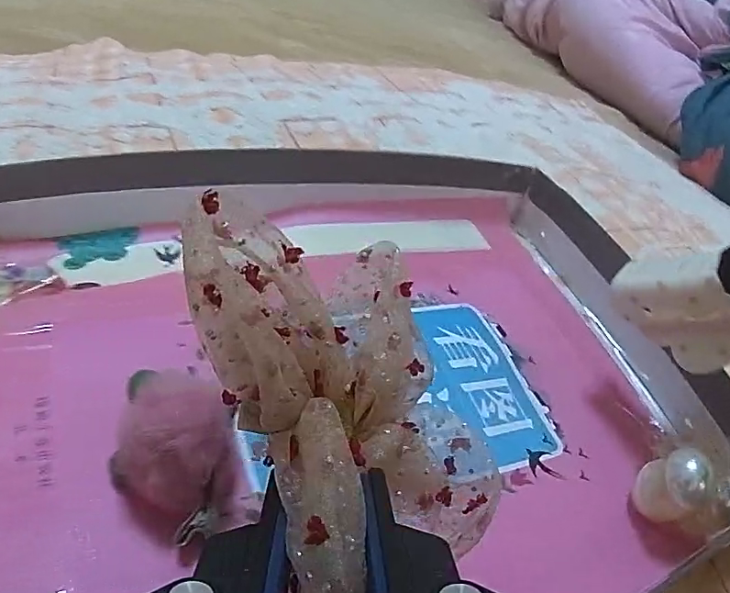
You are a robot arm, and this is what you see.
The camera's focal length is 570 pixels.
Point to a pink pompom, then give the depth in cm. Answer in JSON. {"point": [167, 453], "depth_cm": 13.4}
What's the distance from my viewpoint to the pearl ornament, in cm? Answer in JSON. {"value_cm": 17.3}
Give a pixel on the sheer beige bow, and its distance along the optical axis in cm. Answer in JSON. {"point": [289, 339], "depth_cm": 11.5}
